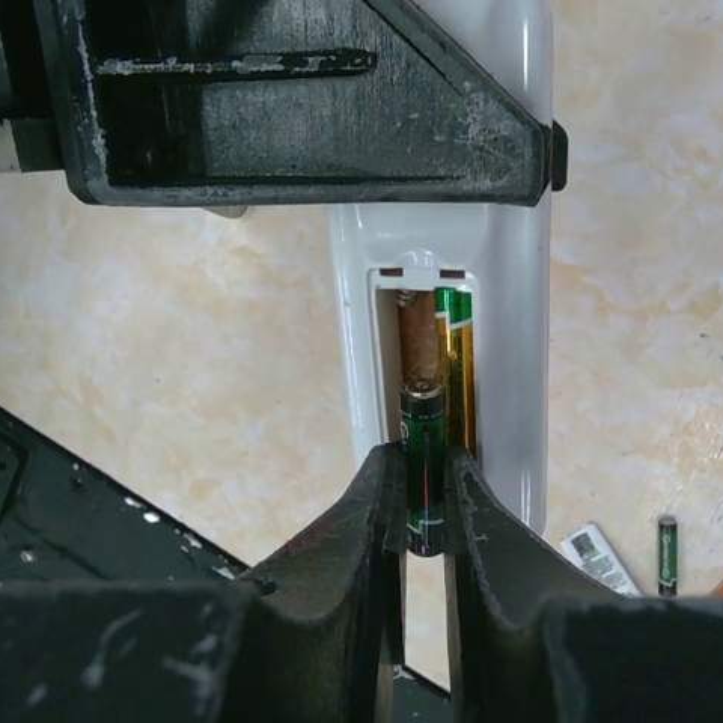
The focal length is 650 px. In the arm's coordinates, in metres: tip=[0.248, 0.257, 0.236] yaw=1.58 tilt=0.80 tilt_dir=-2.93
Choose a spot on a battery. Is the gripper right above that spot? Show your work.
Battery: at (420, 392)
Spot straight below the gripper: (424, 455)
Offset right in the image ≈ 0.001 m
Offset up in the image ≈ 0.016 m
Image right, in the arm's axes = (cos(yaw), sin(yaw)) = (cos(1.58), sin(1.58)) = (-0.009, 1.000)
Image up, in the arm's axes = (-sin(yaw), cos(yaw)) = (-1.000, -0.009)
Move = offset right × image right + offset up × image up = 0.001 × (-0.009, 1.000) + 0.016 × (-1.000, -0.009) = (-0.016, 0.001) m
New position = tip + move = (0.248, 0.257) + (-0.016, 0.001) = (0.232, 0.258) m
Length of the move = √((-0.016)² + 0.001²) = 0.016 m
Lined up (within 0.02 m)? 0.016 < 0.02, so yes
